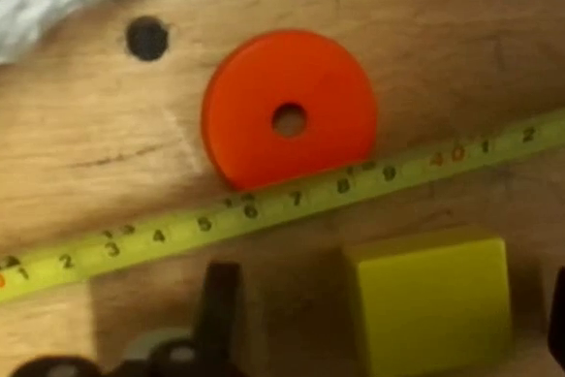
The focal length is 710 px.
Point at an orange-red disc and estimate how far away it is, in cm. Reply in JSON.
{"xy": [254, 110], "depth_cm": 14.4}
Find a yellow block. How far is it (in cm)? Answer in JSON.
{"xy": [433, 308], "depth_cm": 14.8}
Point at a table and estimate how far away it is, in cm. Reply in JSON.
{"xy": [63, 134], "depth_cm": 15.4}
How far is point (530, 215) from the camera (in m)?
0.163
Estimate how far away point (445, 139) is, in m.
0.159
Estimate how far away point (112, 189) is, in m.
0.157
